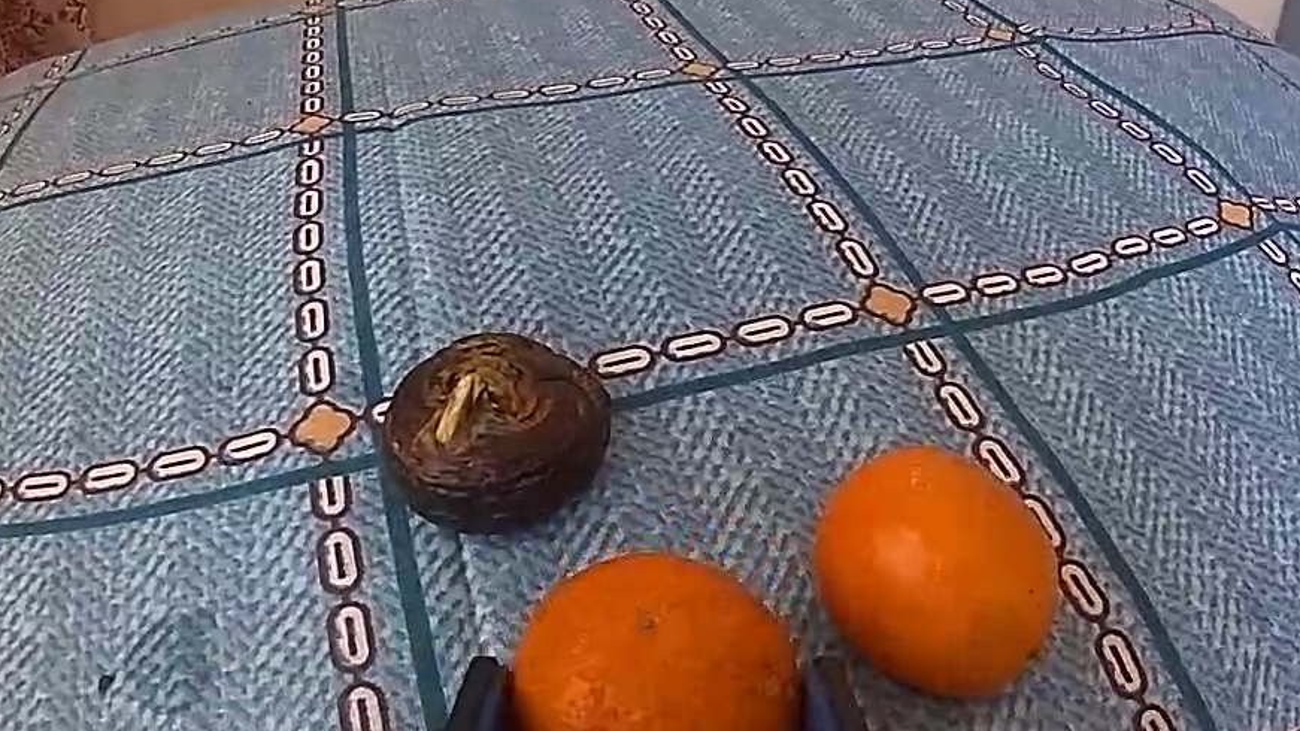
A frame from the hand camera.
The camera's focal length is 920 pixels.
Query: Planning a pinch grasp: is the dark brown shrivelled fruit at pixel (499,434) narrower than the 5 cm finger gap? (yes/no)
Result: Yes.
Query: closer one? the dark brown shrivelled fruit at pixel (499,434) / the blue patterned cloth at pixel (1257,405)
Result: dark brown shrivelled fruit
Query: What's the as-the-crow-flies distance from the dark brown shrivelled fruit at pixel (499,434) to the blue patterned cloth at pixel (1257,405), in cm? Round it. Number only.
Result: 17
